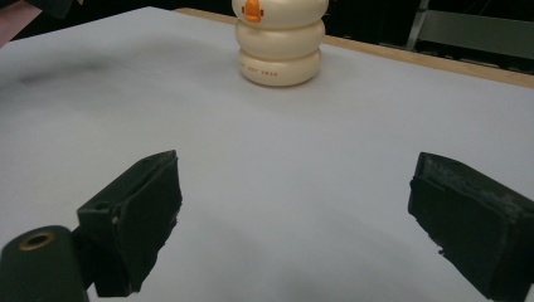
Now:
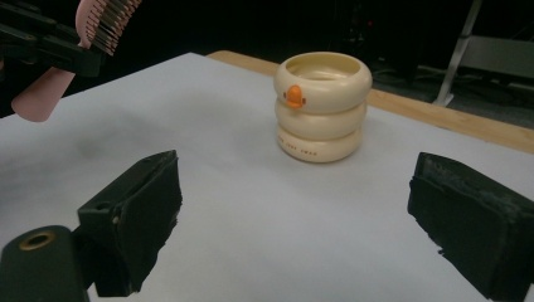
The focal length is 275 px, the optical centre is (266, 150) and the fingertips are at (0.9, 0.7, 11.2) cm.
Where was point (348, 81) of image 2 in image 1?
out of view
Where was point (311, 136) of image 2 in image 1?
[271, 56]
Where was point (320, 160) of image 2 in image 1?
[281, 83]
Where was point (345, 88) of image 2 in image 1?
[302, 1]
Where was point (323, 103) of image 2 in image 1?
[281, 16]
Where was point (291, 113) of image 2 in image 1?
[251, 32]
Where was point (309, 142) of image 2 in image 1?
[269, 63]
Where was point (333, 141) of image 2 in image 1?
[293, 62]
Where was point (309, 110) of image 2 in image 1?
[267, 24]
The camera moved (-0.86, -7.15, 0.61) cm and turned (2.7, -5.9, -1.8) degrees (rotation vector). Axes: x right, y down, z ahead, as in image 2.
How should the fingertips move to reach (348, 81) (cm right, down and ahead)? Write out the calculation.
Same point in image 1: out of view, so can't triangulate
Estimated depth ≈ 25.7 cm
Right of the camera = (x - centre x) * depth / focal length = (348 - 266) * 25.7 / 275 = 7.7 cm
Down from the camera = (y - centre y) * depth / focal length = (81 - 150) * 25.7 / 275 = -6.4 cm
Offset = (right, down, depth) - fingertips = (7.7, -6.4, 25.7) - (0.9, 0.7, 11.2) = (6.8, -7.1, 14.5) cm
Between the fingers? no
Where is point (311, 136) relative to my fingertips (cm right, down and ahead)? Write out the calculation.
Same point in image 1: (271, 56)
Lens distortion: small
Without the rotation = (271, 56) rotated by (-2.7, 5.9, 1.8) degrees = (302, 70)
Disparity in y = 70 - 136 = -66 px
Pixels from centre = 70 - 150 = -80 px
Depth = (focal length * move down - pixels from centre * move ahead) / disparity = (275 * (-7.15) - (-80) * 0.61) / (-66) = (-1966.25 - (-48.8)) / (-66) = -1917.45 / (-66) = 29.1 cm
Right of the camera = (x - centre x) * depth / focal length = (311 - 266) * 29.1 / 275 = 4.8 cm
Down from the camera = (y - centre y) * depth / focal length = (136 - 150) * 29.1 / 275 = -1.5 cm
Offset = (right, down, depth) - fingertips = (4.8, -1.5, 29.1) - (0.9, 0.7, 11.2) = (3.9, -2.2, 17.9) cm
Between the fingers? no
